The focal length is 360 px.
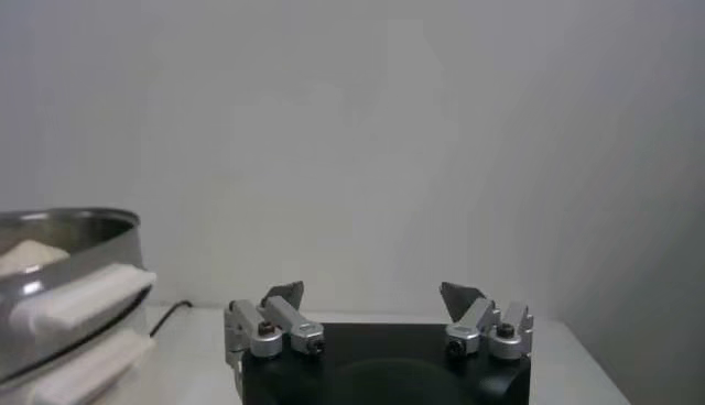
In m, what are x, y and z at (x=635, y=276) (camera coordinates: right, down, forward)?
(0.417, 0.109, 0.535)

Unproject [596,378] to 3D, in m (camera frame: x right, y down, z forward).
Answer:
(0.294, 0.213, 0.438)

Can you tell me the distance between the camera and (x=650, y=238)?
51.9cm

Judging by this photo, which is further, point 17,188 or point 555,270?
point 17,188

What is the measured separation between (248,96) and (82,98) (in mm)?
301

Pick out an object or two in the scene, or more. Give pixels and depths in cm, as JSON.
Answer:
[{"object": "white side handle", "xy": [76, 298], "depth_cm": 26.1}]

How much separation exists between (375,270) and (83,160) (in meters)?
0.55

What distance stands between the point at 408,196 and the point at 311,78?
0.756 ft

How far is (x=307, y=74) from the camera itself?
54.1 centimetres

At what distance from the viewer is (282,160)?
1.888ft

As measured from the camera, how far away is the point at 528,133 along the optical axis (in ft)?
1.67

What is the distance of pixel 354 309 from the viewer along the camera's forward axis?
607 mm

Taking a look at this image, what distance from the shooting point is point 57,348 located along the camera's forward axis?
0.883ft

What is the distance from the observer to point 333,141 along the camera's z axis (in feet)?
1.82

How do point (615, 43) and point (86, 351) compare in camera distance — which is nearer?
point (86, 351)

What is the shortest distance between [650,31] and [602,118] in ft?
0.39

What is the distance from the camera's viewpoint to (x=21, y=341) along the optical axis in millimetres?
249

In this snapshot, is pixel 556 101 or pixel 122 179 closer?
pixel 556 101
